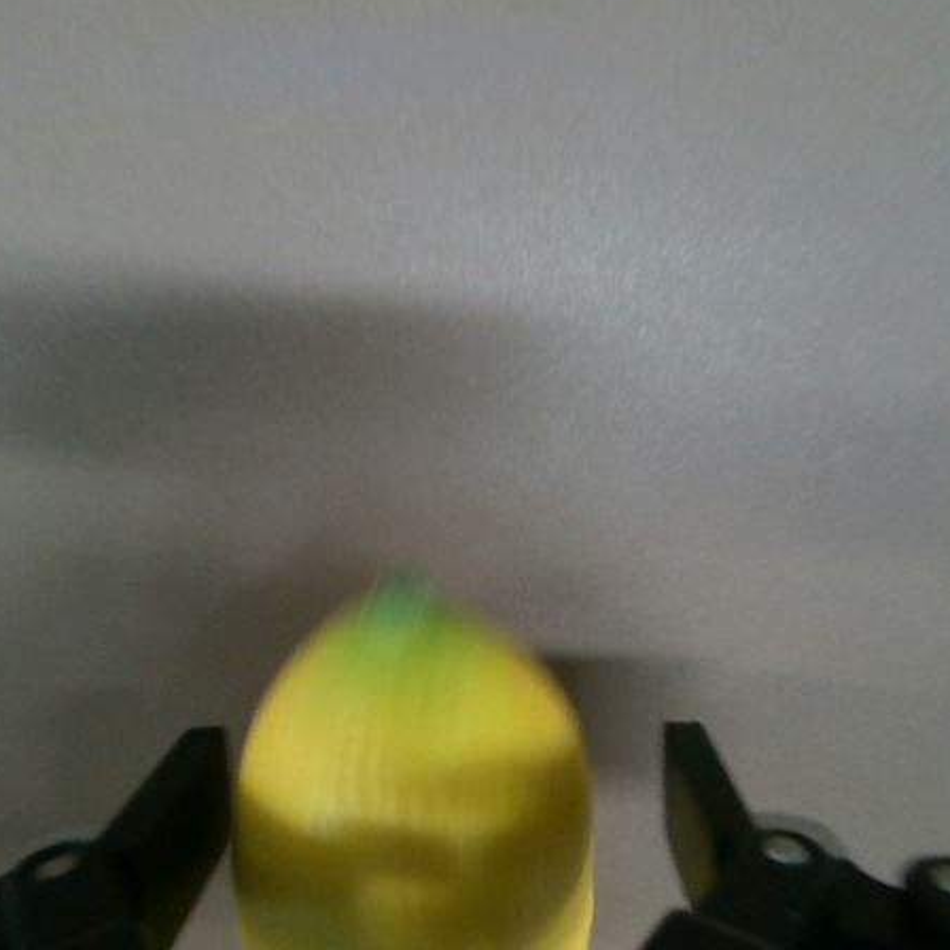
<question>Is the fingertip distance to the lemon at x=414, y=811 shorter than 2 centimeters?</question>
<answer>no</answer>
